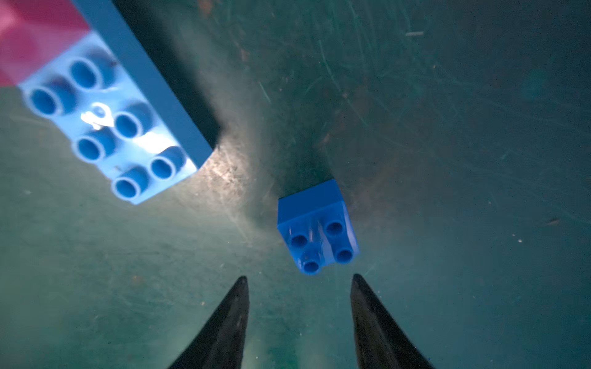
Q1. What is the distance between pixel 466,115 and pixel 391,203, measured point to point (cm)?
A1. approximately 5 cm

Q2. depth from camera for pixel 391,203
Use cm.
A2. approximately 12 cm

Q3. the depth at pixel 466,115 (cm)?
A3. approximately 10 cm

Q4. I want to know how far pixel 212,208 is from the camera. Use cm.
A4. approximately 11 cm

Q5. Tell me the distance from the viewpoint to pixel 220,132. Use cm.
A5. approximately 10 cm

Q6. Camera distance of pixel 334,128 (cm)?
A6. approximately 10 cm

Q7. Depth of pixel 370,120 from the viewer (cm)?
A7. approximately 10 cm

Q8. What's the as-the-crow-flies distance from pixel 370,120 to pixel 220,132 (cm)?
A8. approximately 7 cm

